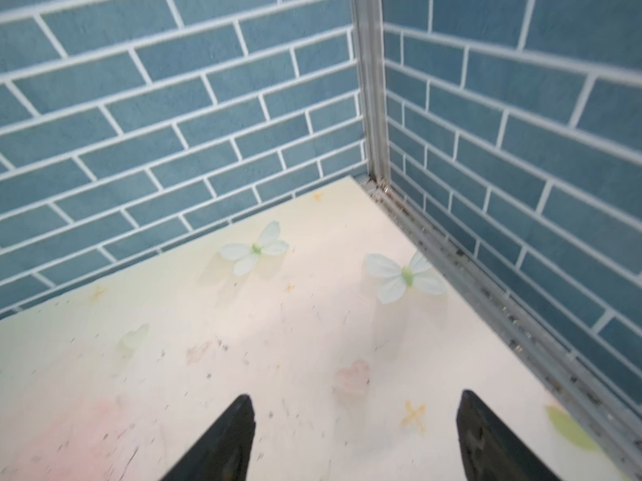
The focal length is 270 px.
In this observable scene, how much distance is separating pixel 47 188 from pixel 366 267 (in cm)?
45.1

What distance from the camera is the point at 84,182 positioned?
16.74 inches

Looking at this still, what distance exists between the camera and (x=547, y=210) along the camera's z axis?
0.248 meters

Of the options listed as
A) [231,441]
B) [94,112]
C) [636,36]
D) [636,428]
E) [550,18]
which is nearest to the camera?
[231,441]

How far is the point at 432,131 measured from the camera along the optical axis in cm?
37.7

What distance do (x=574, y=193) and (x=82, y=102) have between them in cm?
55.7

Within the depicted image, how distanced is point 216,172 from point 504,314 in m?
0.479

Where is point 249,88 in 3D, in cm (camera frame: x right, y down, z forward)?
(-10.4, -21.1, 42.6)

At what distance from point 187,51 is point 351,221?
1.024 ft

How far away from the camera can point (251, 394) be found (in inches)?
11.73

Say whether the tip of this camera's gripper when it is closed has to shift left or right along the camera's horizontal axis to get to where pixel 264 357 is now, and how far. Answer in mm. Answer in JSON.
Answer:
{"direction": "left", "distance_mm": 75}

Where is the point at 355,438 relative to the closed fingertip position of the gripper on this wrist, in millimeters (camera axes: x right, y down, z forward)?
(22, 118, 151)

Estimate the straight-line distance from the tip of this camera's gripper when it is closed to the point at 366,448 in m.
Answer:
0.191

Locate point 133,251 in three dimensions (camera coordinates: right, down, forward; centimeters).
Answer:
(-31.9, 1.8, 50.4)

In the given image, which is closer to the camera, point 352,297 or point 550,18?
point 550,18

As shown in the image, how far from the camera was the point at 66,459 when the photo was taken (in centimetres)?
30.1

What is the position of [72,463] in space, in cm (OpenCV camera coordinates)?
(-25.1, 21.2, 29.7)

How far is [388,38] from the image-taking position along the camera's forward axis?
1.290ft

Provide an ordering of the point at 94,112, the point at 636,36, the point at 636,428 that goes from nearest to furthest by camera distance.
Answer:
the point at 636,36, the point at 636,428, the point at 94,112

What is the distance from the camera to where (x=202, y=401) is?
0.306m

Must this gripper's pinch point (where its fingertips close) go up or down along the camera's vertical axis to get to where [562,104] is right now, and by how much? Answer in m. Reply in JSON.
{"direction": "up", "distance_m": 0.157}

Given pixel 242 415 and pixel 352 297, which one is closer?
pixel 242 415

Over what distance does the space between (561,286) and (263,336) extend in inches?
13.50

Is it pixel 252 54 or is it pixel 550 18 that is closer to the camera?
pixel 550 18

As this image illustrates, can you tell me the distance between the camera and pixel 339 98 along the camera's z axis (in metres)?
0.475

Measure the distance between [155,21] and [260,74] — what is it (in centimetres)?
12.8

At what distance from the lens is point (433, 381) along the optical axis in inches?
10.19
